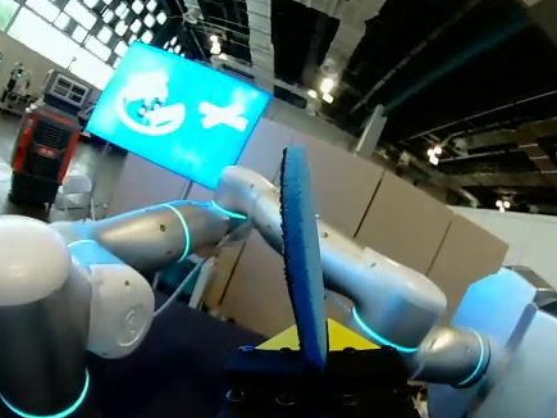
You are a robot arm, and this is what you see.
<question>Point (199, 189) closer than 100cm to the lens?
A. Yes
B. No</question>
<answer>B</answer>
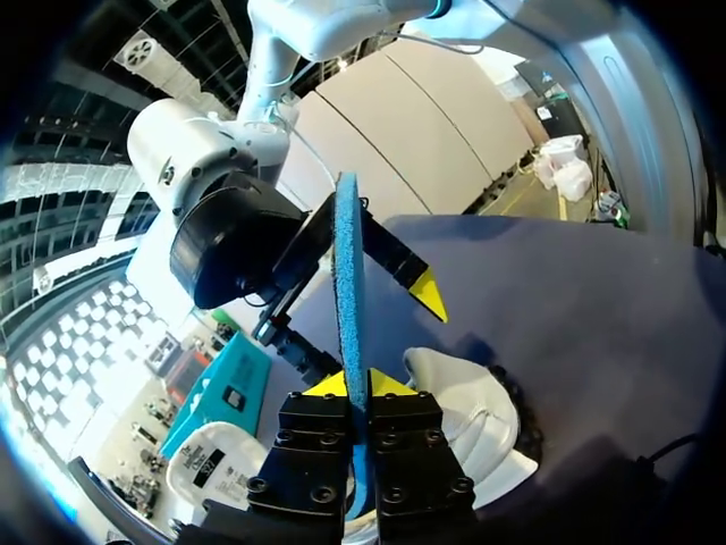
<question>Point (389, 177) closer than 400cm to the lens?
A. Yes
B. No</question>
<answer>A</answer>
